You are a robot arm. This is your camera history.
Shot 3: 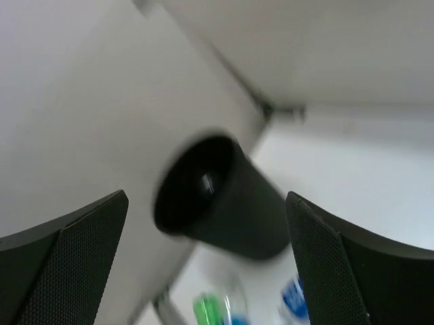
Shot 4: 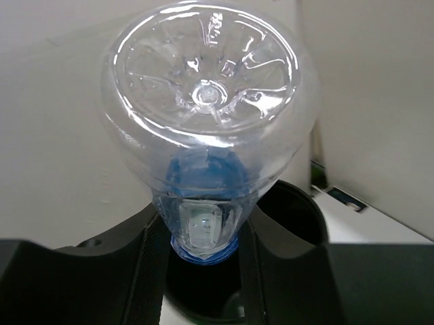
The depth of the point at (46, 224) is 20 inches.
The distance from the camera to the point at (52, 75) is 16 inches.
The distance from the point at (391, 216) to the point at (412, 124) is 10 inches.
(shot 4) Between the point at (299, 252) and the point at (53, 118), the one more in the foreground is the point at (299, 252).
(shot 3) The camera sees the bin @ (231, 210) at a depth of 18 inches.
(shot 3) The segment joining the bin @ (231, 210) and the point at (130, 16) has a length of 20 inches.
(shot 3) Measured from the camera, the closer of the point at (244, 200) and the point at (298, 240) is the point at (298, 240).
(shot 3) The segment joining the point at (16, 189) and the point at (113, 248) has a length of 24 inches.
